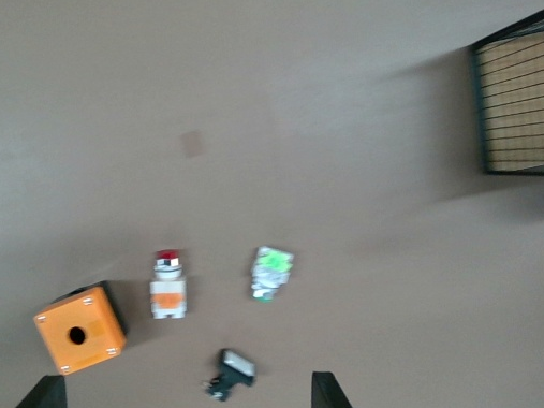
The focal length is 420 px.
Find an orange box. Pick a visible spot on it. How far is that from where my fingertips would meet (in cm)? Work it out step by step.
Where the fingertips would meet: pixel (191, 383), depth: about 16.4 cm
Orange box: pixel (79, 328), depth: about 47.8 cm
Forward = object depth - fingertip depth = 47.8 - 16.4 = 31.4 cm
Right of the fingertips: about -14.9 cm
Down from the fingertips: about 5.5 cm
Distance = sqrt(forward^2 + right^2 + down^2) = sqrt(31.4^2 + (-14.9)^2 + 5.5^2) = 35.2 cm
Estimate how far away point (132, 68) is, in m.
0.486
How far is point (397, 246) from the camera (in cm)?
52.3
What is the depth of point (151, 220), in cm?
51.2
